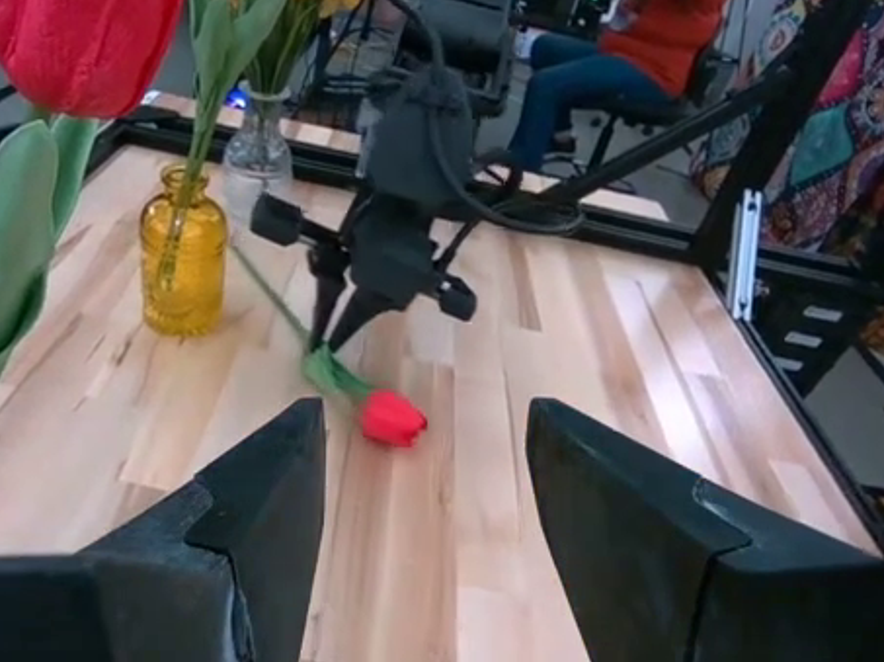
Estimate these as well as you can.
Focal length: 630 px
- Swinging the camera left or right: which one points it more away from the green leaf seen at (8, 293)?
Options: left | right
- right
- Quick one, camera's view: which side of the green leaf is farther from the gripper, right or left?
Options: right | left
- left
